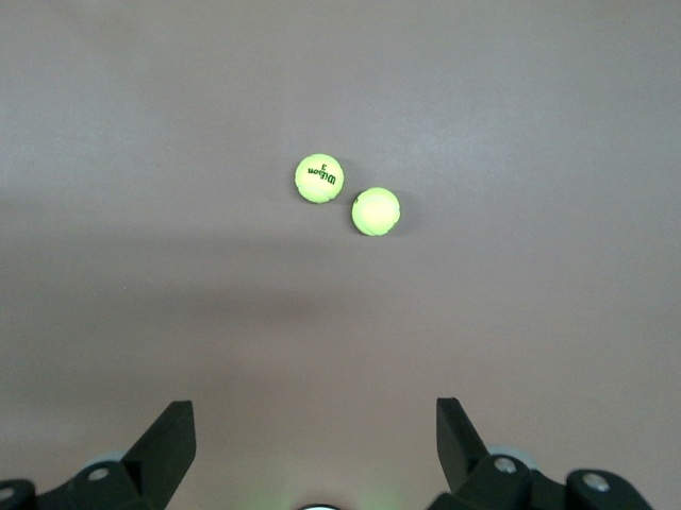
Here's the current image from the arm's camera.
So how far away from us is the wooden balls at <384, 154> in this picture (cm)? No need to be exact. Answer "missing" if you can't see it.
missing
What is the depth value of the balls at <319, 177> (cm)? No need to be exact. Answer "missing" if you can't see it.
56
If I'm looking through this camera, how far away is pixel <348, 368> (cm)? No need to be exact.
67
